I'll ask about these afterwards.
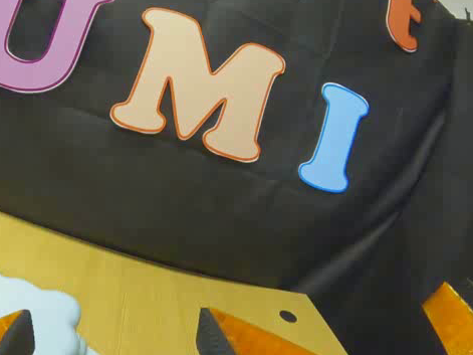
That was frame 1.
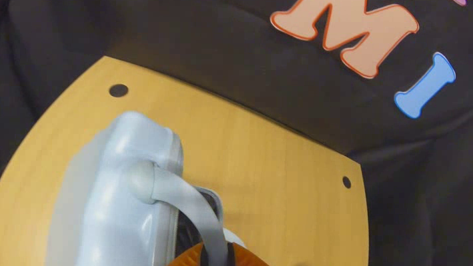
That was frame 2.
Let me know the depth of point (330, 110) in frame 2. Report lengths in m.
0.606
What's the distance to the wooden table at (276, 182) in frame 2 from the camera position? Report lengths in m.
0.558
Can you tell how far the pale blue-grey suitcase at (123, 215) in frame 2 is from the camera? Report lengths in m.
0.123
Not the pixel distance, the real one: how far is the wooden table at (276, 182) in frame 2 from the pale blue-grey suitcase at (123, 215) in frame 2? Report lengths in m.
0.482
